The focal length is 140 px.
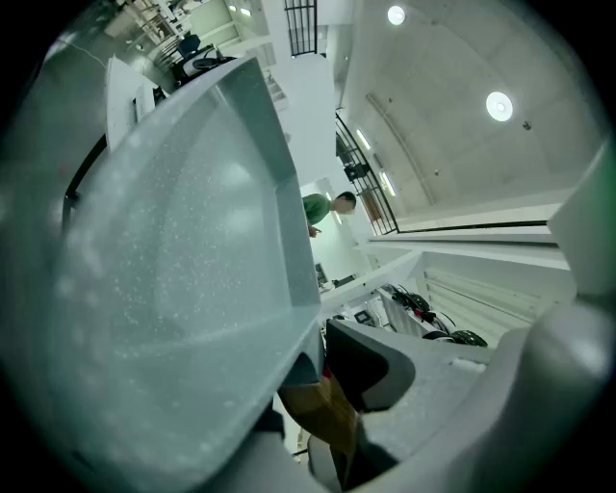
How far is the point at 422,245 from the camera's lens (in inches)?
71.98

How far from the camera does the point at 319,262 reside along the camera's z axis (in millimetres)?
5393

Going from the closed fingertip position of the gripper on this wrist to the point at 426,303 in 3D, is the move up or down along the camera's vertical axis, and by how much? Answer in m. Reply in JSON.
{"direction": "down", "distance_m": 0.450}

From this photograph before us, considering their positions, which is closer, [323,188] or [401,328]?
[401,328]

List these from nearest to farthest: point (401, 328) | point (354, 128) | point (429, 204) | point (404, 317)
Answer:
point (404, 317), point (401, 328), point (429, 204), point (354, 128)

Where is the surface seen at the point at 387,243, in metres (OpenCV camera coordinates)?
(1.720, -0.096, 2.956)

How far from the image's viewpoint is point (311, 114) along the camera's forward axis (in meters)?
2.42

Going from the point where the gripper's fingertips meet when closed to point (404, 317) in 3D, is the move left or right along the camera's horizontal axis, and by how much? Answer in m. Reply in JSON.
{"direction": "right", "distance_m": 0.806}

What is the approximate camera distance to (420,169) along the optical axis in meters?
4.54

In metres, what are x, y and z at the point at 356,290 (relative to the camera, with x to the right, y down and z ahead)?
(0.565, 0.509, 1.638)

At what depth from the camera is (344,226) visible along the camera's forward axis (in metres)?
5.25

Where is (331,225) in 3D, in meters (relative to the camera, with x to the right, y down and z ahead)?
(0.830, -0.797, 5.237)

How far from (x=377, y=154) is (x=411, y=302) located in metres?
7.73

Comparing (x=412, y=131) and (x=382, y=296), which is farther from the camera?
(x=412, y=131)

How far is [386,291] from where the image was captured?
143.6cm

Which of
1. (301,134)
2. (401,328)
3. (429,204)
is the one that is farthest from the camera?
(429,204)

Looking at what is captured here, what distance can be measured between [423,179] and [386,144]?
2420 millimetres

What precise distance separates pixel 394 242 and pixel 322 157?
2.25m

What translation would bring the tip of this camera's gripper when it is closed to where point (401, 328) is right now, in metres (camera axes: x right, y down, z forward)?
(0.950, 0.787, 1.124)

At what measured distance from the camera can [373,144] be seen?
20.095ft

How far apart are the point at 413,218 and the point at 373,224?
7.978 ft

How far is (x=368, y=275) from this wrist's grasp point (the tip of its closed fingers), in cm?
186.9

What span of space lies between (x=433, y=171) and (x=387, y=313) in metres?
5.66

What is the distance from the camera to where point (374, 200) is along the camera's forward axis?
4.21 meters

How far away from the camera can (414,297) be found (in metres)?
1.11

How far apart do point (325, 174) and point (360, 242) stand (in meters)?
2.46

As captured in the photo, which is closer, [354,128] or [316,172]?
[316,172]
